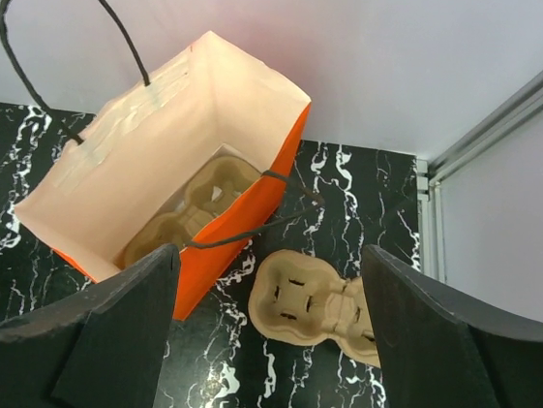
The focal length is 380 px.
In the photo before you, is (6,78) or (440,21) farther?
(6,78)

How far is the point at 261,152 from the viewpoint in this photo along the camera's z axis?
0.468 meters

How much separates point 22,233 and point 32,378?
54.8 cm

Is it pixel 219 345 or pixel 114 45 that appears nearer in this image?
pixel 114 45

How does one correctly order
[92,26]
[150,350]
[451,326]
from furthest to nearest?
1. [92,26]
2. [150,350]
3. [451,326]

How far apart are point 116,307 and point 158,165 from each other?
34.3 centimetres

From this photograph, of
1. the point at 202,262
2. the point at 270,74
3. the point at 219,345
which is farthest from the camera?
the point at 219,345

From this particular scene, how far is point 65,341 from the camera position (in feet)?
0.223

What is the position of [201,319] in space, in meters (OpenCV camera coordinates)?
(-0.092, 0.153, 0.503)

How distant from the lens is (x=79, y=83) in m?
0.509

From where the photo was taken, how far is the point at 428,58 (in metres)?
0.401

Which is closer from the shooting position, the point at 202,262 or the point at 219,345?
the point at 202,262

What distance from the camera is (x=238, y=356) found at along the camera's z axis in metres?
0.493

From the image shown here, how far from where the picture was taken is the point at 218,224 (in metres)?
0.274

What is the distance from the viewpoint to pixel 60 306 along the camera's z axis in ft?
0.286

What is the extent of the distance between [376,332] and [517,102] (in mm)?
435

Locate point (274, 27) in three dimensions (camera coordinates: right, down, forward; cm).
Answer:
(0.3, -17.8, 38.2)

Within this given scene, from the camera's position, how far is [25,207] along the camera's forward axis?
0.858 ft

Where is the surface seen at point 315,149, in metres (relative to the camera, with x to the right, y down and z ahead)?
(0.068, -0.085, 0.595)

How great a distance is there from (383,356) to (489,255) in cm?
44.6

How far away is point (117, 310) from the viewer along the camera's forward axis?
90mm

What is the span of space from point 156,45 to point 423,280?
414 millimetres

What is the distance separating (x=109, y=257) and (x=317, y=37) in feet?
1.124
